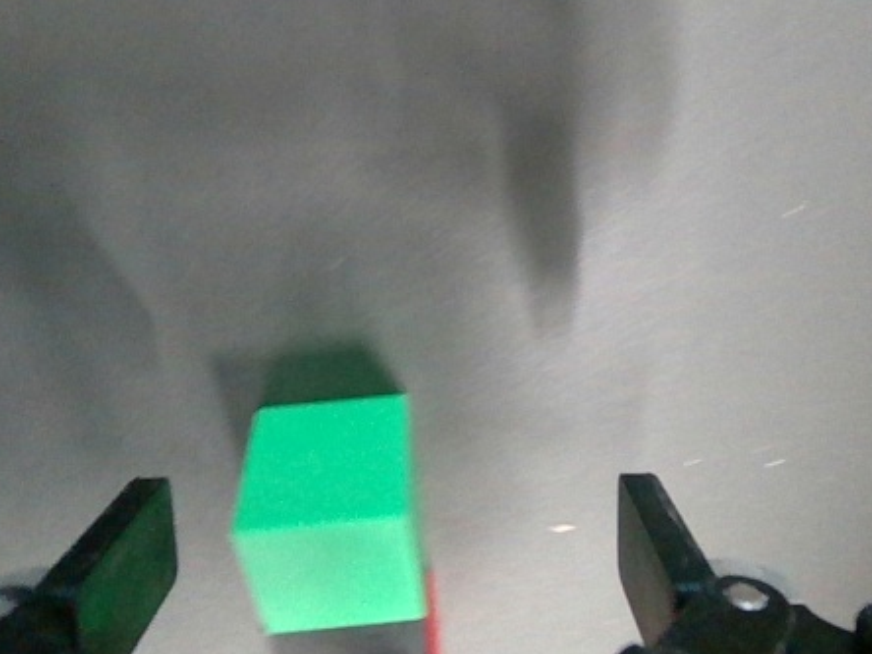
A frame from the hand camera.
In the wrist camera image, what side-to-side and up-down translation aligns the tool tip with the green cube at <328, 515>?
Left: 1.1 centimeters, then up: 1.4 centimeters

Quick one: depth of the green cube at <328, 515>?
13.8 centimeters

